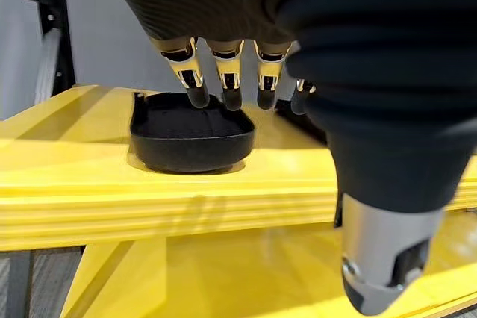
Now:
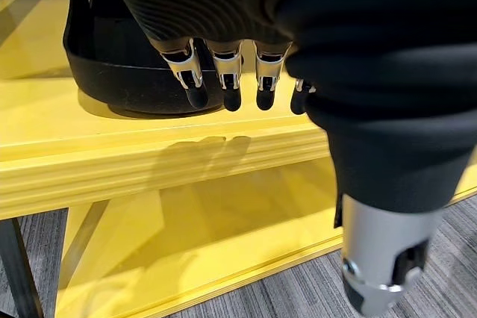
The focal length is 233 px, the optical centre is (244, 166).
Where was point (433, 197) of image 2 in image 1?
on the gripper
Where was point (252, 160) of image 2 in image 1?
[259, 217]
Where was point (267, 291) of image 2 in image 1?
out of view
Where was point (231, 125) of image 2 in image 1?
[242, 183]
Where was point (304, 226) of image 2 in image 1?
[314, 315]
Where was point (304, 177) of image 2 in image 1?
[313, 259]
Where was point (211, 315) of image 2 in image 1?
out of view
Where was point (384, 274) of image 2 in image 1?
on the gripper
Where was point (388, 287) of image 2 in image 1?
on the gripper
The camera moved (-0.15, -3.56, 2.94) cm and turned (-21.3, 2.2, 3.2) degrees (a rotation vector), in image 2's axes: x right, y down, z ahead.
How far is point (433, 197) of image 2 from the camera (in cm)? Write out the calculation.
In image 1: it moves with the camera, so can't triangulate
Estimated depth ≈ 5.7 cm
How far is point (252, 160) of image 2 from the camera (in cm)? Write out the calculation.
In image 1: (259, 217)
Lens distortion: small
Corrected for the turn = (259, 217) rotated by (21.3, -2.2, -3.2) degrees = (250, 129)
Disparity in y = 129 − 160 = -31 px
Pixels from centre = 129 − 166 = -37 px
Depth = (focal length × move down − pixels from centre × move ahead) ÷ disparity = (233 × (-3.56) − (-37) × 2.94) ÷ (-31) = (-829.48 − (-108.78)) ÷ (-31) = -720.7 ÷ (-31) = 23.2 cm
